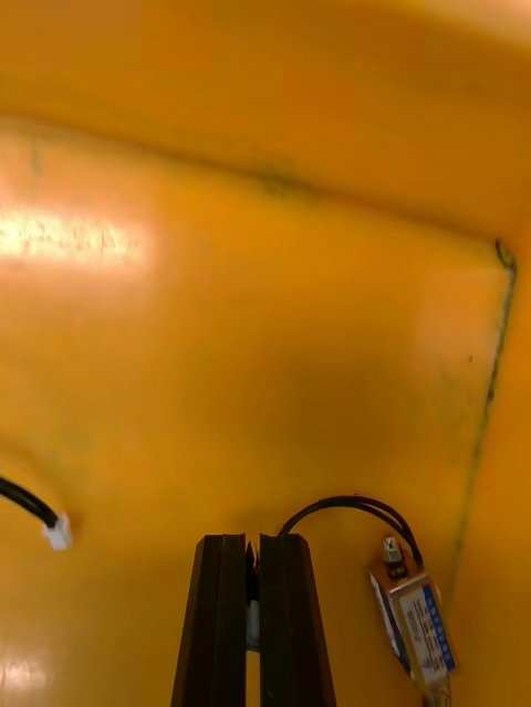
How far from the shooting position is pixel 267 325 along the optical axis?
0.406ft

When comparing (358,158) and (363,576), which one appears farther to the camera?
(363,576)

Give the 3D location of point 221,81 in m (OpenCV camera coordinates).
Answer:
(-0.006, -0.050, 0.083)

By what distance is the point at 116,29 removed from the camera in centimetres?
7.4

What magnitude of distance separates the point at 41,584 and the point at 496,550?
0.127m

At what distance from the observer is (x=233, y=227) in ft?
0.398

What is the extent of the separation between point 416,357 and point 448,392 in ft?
0.051

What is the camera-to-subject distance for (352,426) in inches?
5.07

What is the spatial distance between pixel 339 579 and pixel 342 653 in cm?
2.3

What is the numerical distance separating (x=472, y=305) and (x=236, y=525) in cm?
9.7

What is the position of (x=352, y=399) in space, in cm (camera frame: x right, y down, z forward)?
(2.9, 1.7, 12.9)

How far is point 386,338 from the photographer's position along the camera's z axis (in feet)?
0.426

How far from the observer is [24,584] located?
0.115m

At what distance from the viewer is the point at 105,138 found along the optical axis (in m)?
0.114

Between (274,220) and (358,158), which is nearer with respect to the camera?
(358,158)

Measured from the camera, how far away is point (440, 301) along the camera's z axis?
0.132 m

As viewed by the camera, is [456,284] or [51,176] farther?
[456,284]

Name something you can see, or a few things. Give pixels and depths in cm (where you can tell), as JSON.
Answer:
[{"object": "white connector", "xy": [54, 533], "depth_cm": 10.9}, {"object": "small blue-labelled module", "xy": [416, 621], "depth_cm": 11.9}, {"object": "black cable", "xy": [352, 504]}]
